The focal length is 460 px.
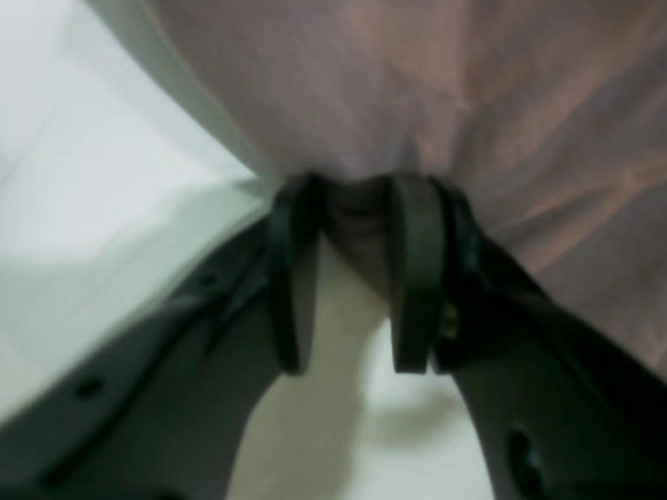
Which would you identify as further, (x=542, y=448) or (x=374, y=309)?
(x=374, y=309)

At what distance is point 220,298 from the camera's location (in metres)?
0.08

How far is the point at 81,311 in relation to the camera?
108mm

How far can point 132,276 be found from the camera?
109 millimetres

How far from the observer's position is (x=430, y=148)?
11.1 cm

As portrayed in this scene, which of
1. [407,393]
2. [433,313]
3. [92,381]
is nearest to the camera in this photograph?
[92,381]

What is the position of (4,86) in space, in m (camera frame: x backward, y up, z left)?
(-0.101, 0.035, 0.070)

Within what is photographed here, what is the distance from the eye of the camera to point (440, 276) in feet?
0.28

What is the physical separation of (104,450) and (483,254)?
0.218ft

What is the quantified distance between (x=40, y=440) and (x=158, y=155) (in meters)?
0.07

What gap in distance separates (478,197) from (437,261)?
36 mm

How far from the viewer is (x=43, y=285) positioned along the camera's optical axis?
107mm

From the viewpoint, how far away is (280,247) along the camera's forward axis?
87mm

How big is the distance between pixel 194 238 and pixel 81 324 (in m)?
0.03

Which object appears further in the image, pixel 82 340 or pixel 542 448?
pixel 82 340

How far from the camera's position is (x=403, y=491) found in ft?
0.41

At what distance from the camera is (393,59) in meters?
0.11

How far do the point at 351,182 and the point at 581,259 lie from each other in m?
0.07

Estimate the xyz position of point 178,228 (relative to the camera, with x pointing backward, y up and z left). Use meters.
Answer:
(-0.110, 0.005, 0.036)

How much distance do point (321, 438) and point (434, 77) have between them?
9.6 centimetres

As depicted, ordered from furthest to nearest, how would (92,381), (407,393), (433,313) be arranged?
1. (407,393)
2. (433,313)
3. (92,381)

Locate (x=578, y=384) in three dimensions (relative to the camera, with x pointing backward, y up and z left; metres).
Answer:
(-0.059, -0.018, -0.032)

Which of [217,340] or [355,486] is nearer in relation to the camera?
[217,340]
